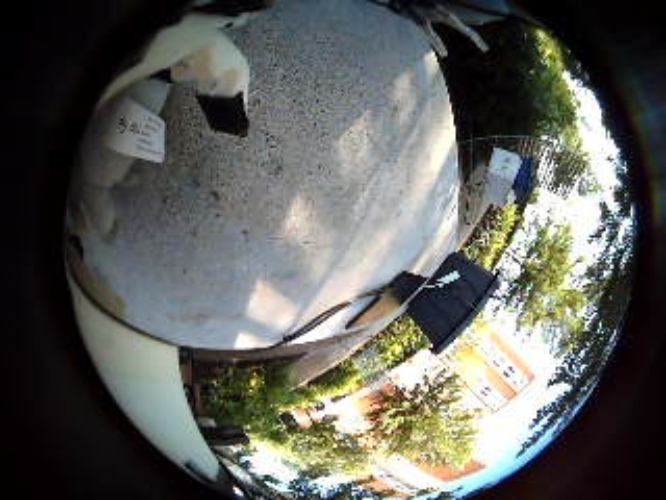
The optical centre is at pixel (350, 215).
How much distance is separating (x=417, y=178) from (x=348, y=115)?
15.1cm

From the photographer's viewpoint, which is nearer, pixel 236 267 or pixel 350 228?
pixel 236 267

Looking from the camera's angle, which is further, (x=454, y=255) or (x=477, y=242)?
(x=477, y=242)

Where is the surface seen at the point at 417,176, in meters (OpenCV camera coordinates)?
(0.105, -0.085, 0.220)

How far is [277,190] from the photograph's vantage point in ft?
0.396

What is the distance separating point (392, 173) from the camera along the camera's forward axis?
18.6 centimetres

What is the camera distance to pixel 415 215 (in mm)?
281

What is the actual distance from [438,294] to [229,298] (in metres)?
0.862

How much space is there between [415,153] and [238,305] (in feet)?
1.008

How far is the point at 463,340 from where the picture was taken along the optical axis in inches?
139.10

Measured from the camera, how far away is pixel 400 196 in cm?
22.2

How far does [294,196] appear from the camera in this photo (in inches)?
5.22

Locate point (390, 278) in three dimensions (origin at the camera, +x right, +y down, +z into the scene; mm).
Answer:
(106, 118, 382)

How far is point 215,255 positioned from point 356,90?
0.192 metres

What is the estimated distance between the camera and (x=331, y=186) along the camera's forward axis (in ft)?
0.488

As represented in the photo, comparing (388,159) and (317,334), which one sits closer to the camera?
(388,159)

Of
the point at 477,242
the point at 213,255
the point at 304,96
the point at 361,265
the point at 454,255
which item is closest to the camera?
the point at 304,96

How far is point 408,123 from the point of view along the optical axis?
157 millimetres

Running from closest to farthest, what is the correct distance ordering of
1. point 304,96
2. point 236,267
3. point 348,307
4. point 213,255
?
point 304,96
point 213,255
point 236,267
point 348,307

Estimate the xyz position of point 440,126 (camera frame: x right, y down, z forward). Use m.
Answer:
(0.142, -0.163, 0.190)

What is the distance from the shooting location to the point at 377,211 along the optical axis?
0.209m

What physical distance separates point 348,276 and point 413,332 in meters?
4.650

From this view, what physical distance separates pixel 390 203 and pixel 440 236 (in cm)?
34.5
